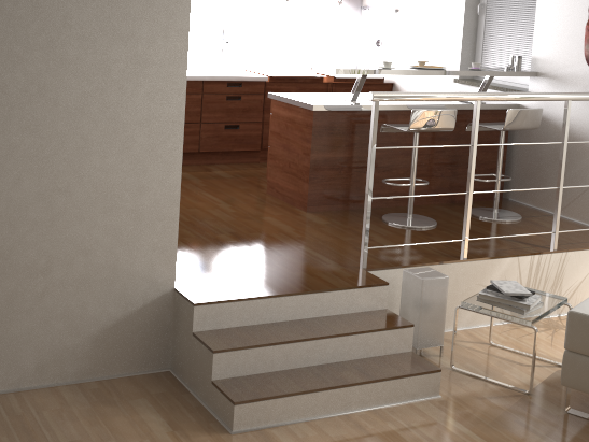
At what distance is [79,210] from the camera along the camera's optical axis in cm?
470

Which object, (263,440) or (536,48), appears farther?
(536,48)

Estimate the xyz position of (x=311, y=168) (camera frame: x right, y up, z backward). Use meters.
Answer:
(0.12, 0.38, -6.86)

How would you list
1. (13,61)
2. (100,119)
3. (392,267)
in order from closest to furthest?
1. (13,61)
2. (100,119)
3. (392,267)

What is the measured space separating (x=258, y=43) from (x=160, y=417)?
508cm

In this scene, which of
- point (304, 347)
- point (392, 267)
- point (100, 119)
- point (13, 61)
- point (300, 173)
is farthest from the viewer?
point (300, 173)

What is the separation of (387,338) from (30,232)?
197 centimetres

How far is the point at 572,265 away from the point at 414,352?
1.48 meters

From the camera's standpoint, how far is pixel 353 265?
576 centimetres

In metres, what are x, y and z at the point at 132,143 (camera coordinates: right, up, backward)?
(-0.82, 0.39, -4.75)

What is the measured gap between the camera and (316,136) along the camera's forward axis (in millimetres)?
6811

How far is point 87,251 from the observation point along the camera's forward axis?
4776 mm

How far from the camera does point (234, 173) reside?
8075 mm

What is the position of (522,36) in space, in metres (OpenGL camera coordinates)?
(1.88, 1.52, -7.78)

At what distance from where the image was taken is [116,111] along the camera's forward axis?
4662 millimetres

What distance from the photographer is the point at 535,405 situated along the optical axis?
204 inches

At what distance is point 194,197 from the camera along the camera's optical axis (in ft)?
23.4

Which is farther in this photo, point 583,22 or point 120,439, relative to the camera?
point 583,22

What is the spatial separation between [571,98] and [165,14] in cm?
290

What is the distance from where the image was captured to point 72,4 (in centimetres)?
440

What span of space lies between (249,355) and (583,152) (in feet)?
11.6

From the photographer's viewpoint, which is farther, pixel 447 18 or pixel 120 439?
pixel 447 18

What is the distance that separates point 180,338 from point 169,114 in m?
1.18
